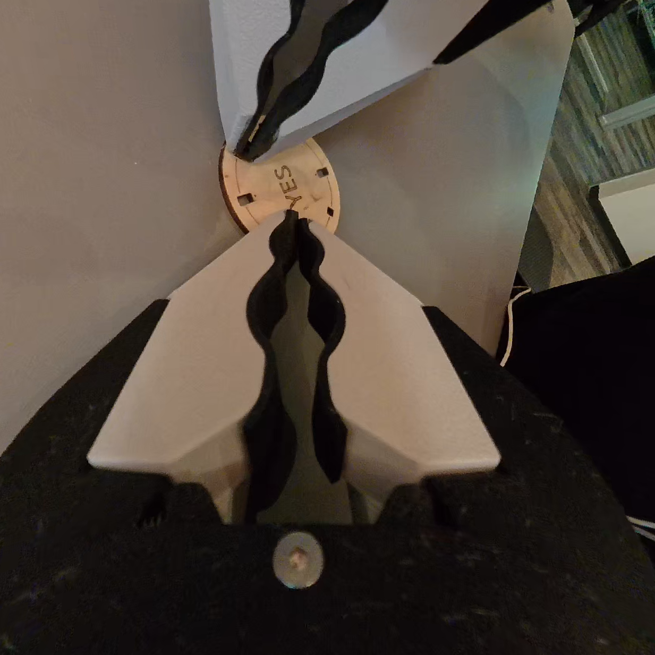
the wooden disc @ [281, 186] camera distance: 5.8 in
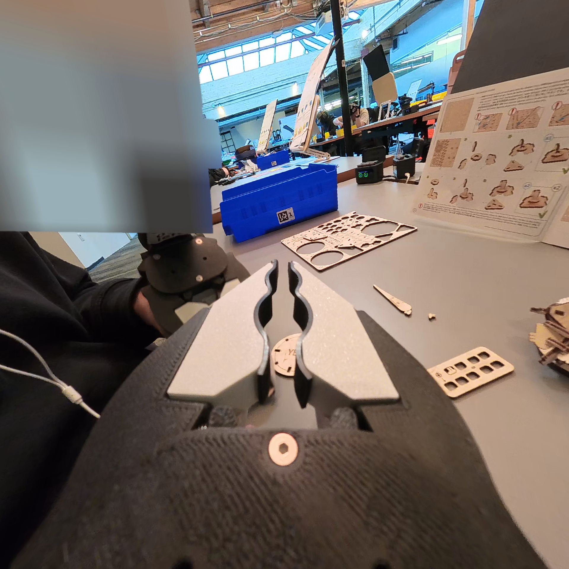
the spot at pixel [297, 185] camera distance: 21.2 in
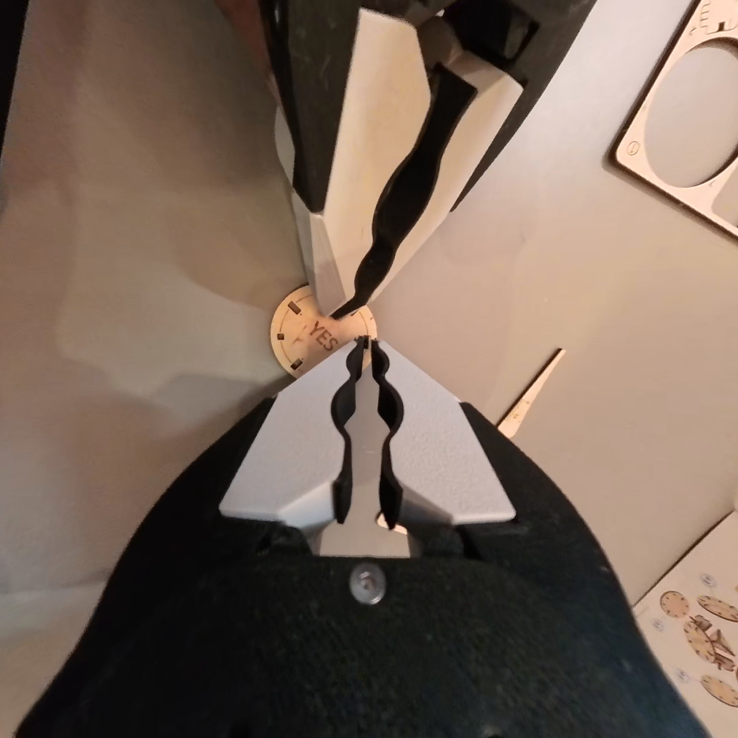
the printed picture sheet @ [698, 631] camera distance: 8.7 in
